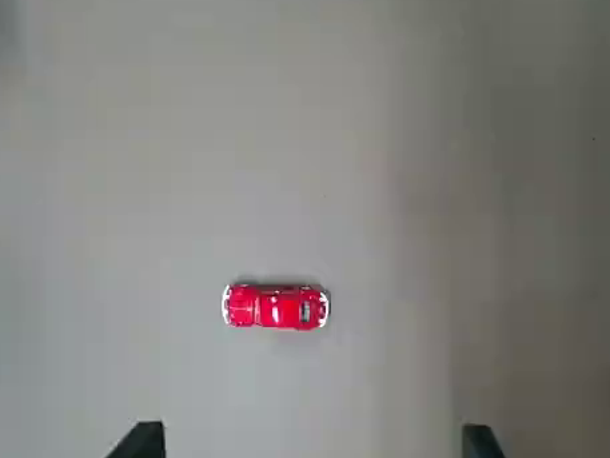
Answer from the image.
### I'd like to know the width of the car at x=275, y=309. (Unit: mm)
52 mm, roughly.

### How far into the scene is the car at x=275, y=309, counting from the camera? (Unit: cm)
It's 56.0 cm away.

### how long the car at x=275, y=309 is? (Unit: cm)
11.9 cm, roughly.

